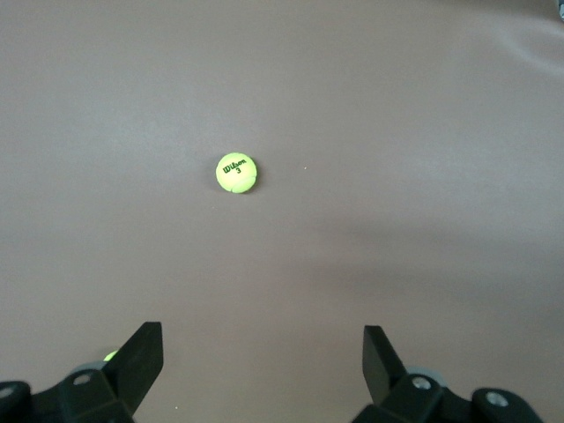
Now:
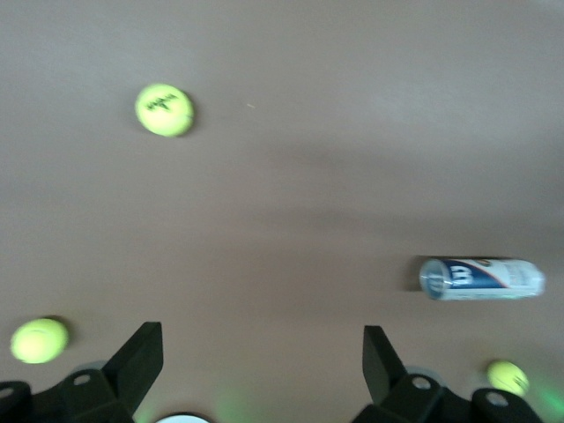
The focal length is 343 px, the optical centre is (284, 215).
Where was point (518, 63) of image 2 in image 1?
[546, 125]
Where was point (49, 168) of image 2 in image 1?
[144, 219]
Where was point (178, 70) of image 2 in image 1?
[248, 142]
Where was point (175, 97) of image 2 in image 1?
[245, 162]
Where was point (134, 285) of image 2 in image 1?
[200, 322]
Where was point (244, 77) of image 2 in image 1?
[300, 145]
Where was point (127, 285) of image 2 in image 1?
[194, 322]
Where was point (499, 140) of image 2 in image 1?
[537, 194]
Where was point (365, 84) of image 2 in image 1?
[403, 148]
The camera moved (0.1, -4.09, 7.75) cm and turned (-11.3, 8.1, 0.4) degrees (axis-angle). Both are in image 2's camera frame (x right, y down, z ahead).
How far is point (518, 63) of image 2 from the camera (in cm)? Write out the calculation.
Same point in image 1: (546, 125)
Lens distortion: small
Corrected for the turn = (546, 125) rotated by (11.3, -8.1, -0.4) degrees = (490, 59)
Parallax in x = 490 - 518 = -28 px
Pixels from centre = 490 - 284 = 206 px
Depth = (focal length × move right - pixels from centre × move ahead) / parallax = (343 × 0.1 - 206 × 7.75) / (-28) = (34.3 - 1596.5) / (-28) = -1562.2 / (-28) = 55.8 cm
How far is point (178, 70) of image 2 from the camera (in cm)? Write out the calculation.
Same point in image 1: (248, 142)
Lens distortion: small
Corrected for the turn = (248, 142) rotated by (11.3, -8.1, -0.4) degrees = (193, 64)
Parallax in x = 193 - 178 = 15 px
Pixels from centre = 193 - 284 = -91 px
Depth = (focal length × move right - pixels from centre × move ahead) / parallax = (343 × 0.1 - (-91) × 7.75) / 15 = (34.3 - (-705.25)) / 15 = 739.55 / 15 = 49.3 cm
